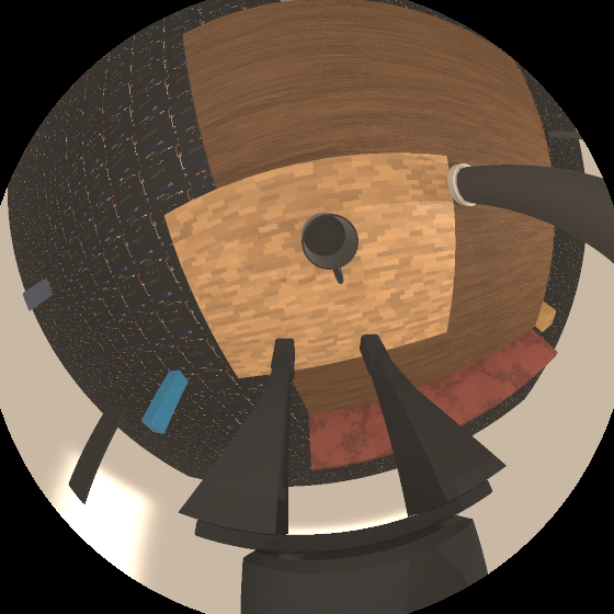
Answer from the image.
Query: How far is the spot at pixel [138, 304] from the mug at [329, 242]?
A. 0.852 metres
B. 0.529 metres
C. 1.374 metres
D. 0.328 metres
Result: C
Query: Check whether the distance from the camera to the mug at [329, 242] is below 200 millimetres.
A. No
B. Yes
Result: A
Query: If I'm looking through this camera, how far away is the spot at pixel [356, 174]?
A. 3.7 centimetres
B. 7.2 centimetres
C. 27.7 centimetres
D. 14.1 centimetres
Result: C
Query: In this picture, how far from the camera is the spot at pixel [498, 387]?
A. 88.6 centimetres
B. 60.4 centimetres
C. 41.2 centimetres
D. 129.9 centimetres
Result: C
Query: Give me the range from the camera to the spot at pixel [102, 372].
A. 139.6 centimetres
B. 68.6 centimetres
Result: A
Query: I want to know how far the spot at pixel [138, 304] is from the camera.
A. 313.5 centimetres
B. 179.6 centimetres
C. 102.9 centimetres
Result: C
